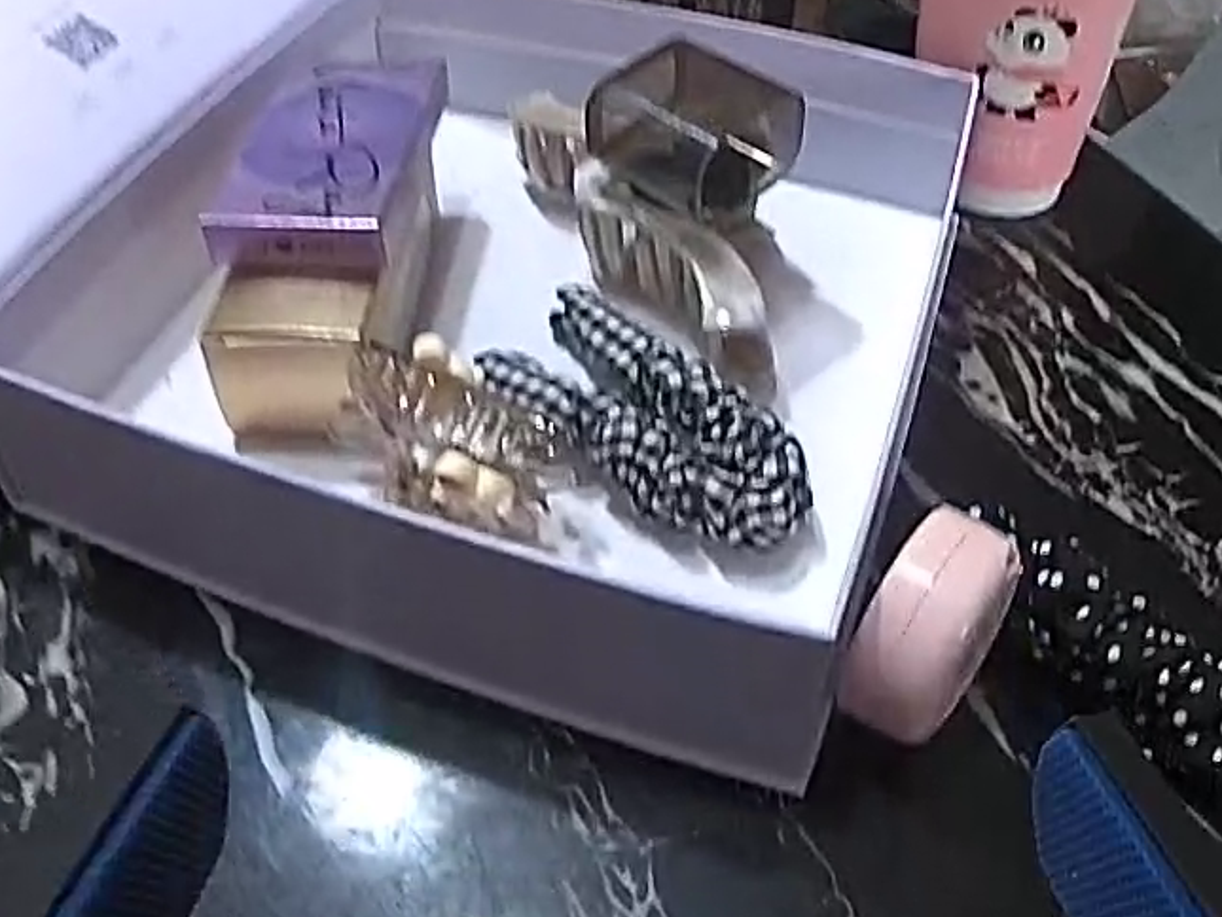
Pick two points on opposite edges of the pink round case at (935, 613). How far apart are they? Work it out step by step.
Actual size ≈ 4.8 cm
Edges: (874, 731), (983, 522)
Apparent size = sqrt((983 - 874)^2 + (731 - 522)^2) = 236 px
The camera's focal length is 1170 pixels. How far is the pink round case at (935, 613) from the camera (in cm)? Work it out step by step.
Depth = focal length * actual size / apparent size = 1170 * 4.8 / 236 = 23.8 cm
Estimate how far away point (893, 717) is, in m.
0.225
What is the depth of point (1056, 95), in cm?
34.9
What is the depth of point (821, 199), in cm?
38.7
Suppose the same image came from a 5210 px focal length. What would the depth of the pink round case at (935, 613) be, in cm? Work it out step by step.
Depth = focal length * actual size / apparent size = 5210 * 4.8 / 236 = 106.0 cm
